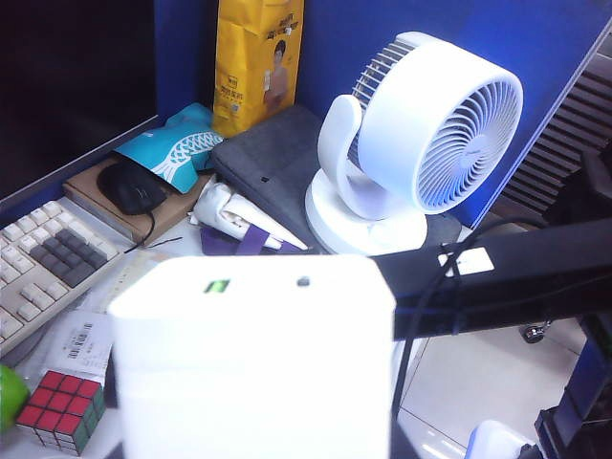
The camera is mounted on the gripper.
Measure the straight-line distance from the spot at (552, 146) to the spot at (36, 317).
Options: 998.6 cm | 472.5 cm | 223.6 cm
=> 223.6 cm
Measure the straight-line distance from the spot at (280, 229) to the spot at (69, 366).
Options: 200.7 cm | 110.1 cm | 60.4 cm | 33.1 cm
=> 33.1 cm
Measure the straight-line distance from the spot at (346, 176) to the spot at (28, 195).
Options: 75.5 cm | 40.9 cm
=> 40.9 cm
Please verify whether the lens is less than 130 cm from the spot at (280, 229).
Options: No | Yes
=> Yes
Where along the depth axis is the spot at (346, 176), counting from the camera?
Options: 65.9 cm | 40.7 cm
=> 65.9 cm
Looking at this photo, what's the depth of the spot at (28, 195)?
Options: 48.3 cm | 25.0 cm
=> 48.3 cm
depth check: the spot at (69, 366) beyond the spot at (449, 258)?
Options: No | Yes
=> Yes
